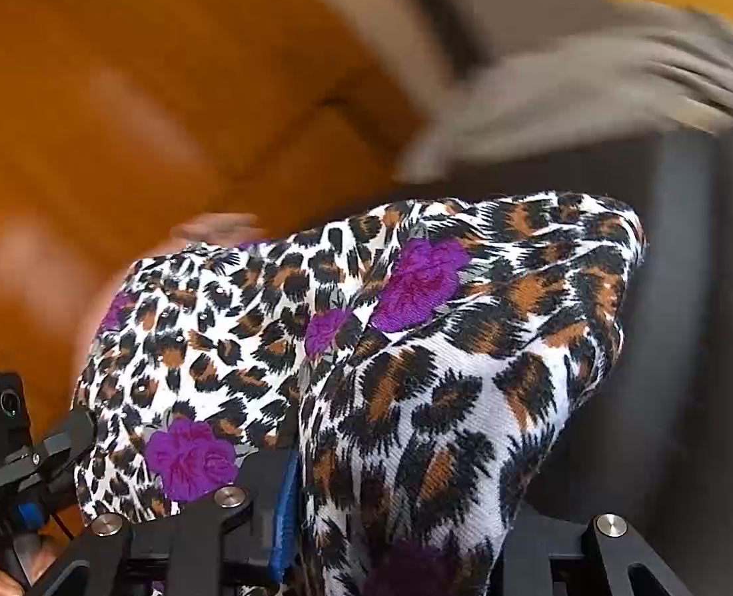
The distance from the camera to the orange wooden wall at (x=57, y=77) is 73.5 cm.
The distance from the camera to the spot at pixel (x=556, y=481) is 16.6 cm.
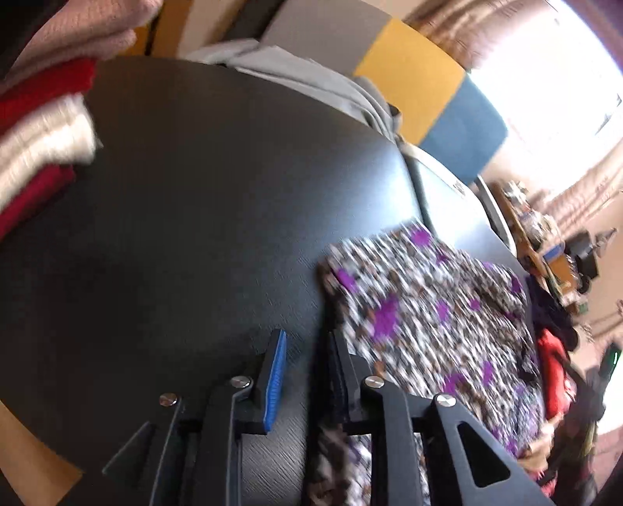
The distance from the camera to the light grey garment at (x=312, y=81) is 51.2 cm.
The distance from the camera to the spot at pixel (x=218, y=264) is 14.5 cm.
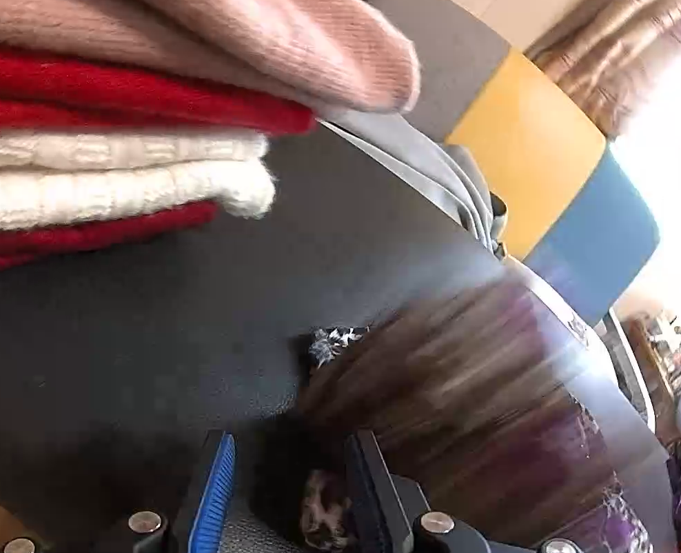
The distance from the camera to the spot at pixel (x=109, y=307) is 18.9 cm.
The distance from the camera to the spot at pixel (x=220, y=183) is 21.8 cm.
